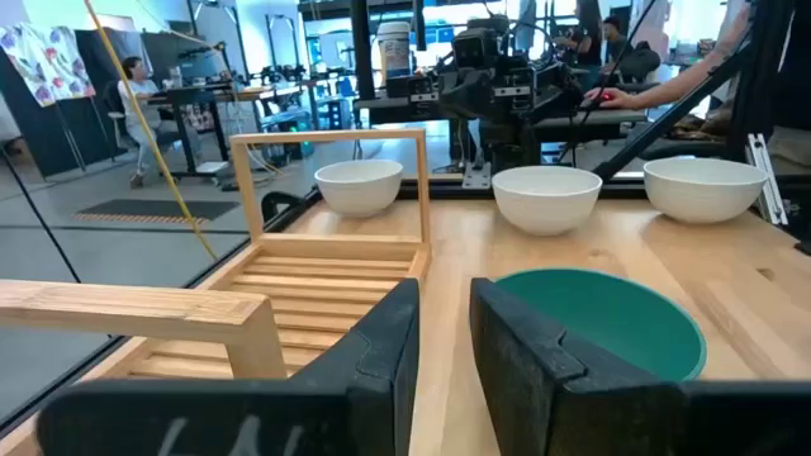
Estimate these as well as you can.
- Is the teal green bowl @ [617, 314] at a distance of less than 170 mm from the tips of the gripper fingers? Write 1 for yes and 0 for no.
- 0
